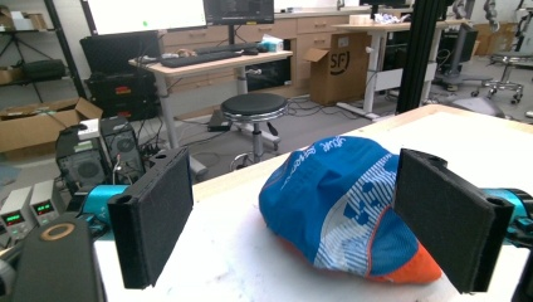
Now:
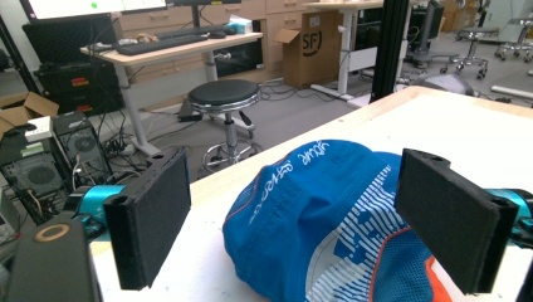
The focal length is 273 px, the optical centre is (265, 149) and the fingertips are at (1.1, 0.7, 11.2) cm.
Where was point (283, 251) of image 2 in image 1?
[306, 206]
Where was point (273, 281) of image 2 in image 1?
[297, 227]
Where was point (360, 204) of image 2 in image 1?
[365, 177]
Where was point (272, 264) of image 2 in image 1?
[296, 215]
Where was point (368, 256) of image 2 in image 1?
[370, 219]
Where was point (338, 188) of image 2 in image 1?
[349, 167]
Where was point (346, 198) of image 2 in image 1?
[354, 172]
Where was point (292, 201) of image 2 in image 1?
[313, 173]
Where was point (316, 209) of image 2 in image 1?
[331, 179]
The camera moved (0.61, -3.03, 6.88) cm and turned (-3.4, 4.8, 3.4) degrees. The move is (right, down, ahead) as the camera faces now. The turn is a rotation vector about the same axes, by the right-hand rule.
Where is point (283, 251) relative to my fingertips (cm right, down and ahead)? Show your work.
Match in image 1: (306, 206)
Lens distortion: small
With the camera's turn undone = (306, 206) rotated by (3.4, -4.8, -3.4) degrees = (285, 187)
Disparity in y = 187 - 251 = -64 px
Pixels from centre = 187 - 149 = 38 px
Depth = (focal length * move down - pixels from centre * move ahead) / disparity = (273 * (-3.03) - 38 * 6.88) / (-64) = (-827.19 - 261.44) / (-64) = -1088.63 / (-64) = 17.0 cm
Right of the camera = (x - centre x) * depth / focal length = (283 - 265) * 17.0 / 273 = 1.1 cm
Down from the camera = (y - centre y) * depth / focal length = (251 - 149) * 17.0 / 273 = 6.4 cm
From the fingertips = (right, down, depth) - fingertips = (1.1, 6.4, 17.0) - (1.1, 0.7, 11.2) = (0.0, 5.7, 5.8) cm
Between the fingers? no
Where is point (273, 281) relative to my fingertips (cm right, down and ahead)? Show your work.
Match in image 1: (297, 227)
Lens distortion: small
With the camera's turn undone = (297, 227) rotated by (3.4, -4.8, -3.4) degrees = (278, 208)
Disparity in y = 208 - 281 = -73 px
Pixels from centre = 208 - 149 = 59 px
Depth = (focal length * move down - pixels from centre * move ahead) / disparity = (273 * (-3.03) - 59 * 6.88) / (-73) = (-827.19 - 405.92) / (-73) = -1233.11 / (-73) = 16.9 cm
Right of the camera = (x - centre x) * depth / focal length = (273 - 265) * 16.9 / 273 = 0.5 cm
Down from the camera = (y - centre y) * depth / focal length = (281 - 149) * 16.9 / 273 = 8.2 cm
From the fingertips = (right, down, depth) - fingertips = (0.5, 8.2, 16.9) - (1.1, 0.7, 11.2) = (-0.6, 7.5, 5.7) cm
Between the fingers? no
